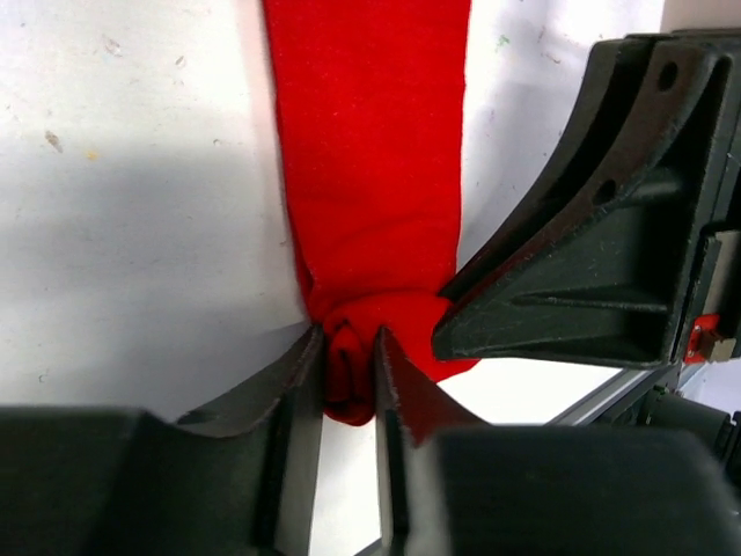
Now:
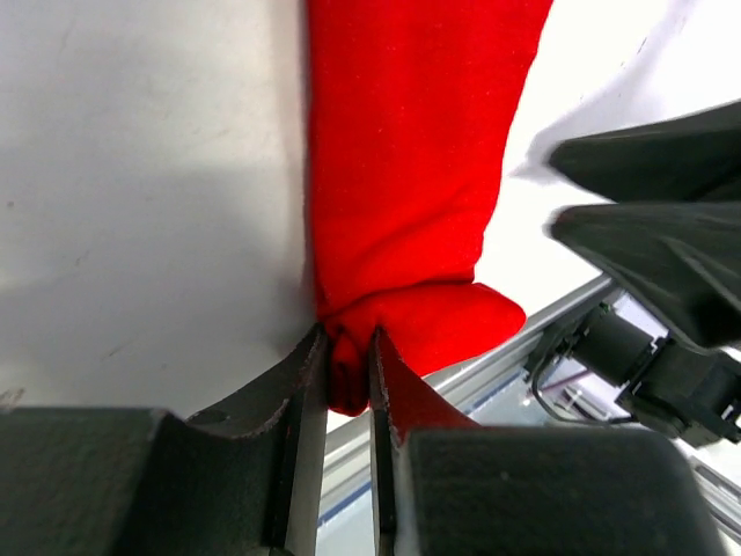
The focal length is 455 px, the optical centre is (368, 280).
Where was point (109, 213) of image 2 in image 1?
[65, 336]
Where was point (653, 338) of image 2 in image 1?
[729, 415]
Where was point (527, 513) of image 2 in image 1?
on the gripper
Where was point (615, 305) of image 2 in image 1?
[679, 388]
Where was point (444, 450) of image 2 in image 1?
on the gripper
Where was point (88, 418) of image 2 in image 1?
on the gripper
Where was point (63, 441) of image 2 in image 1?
on the gripper
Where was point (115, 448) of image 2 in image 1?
on the gripper
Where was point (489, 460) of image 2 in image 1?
on the gripper
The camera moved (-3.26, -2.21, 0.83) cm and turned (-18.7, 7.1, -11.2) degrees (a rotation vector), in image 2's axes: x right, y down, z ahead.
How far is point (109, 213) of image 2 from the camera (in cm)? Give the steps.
In image 1: (65, 336)
Lens distortion: small
Without the rotation = (65, 336) rotated by (18.7, -7.1, 11.2) degrees = (-28, 109)
Parallax in x = -28 - 109 = -137 px
Pixels from centre = -28 - 368 = -396 px
Depth = (focal length * move right - pixels from centre * move ahead) / parallax = (455 * (-3.26) - (-396) * 0.83) / (-137) = (-1483.3 - (-328.68)) / (-137) = -1154.62 / (-137) = 8.4 cm
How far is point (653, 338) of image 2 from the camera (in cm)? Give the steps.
In image 1: (729, 415)
Lens distortion: small
Without the rotation = (729, 415) rotated by (18.7, -7.1, 11.2) degrees = (613, 312)
Parallax in x = 613 - 653 = -40 px
Pixels from centre = 613 - 368 = 245 px
Depth = (focal length * move right - pixels from centre * move ahead) / parallax = (455 * (-3.26) - 245 * 0.83) / (-40) = (-1483.3 - 203.35) / (-40) = -1686.65 / (-40) = 42.2 cm
